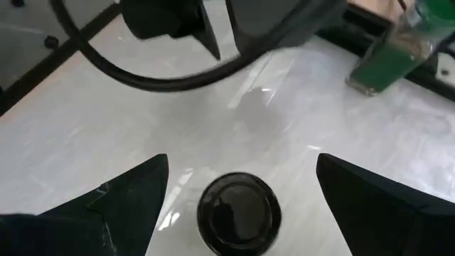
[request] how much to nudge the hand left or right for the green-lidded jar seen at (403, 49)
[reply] Right 164 mm.
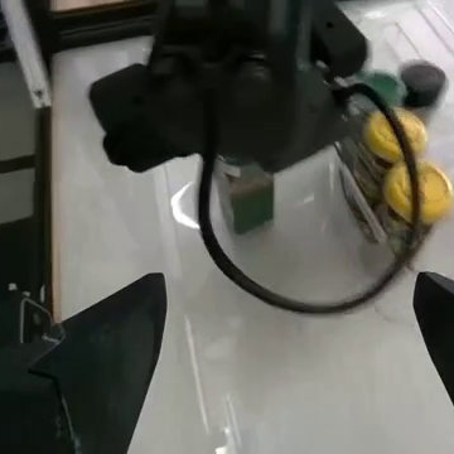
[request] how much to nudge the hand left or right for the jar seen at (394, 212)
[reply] Right 88 mm.
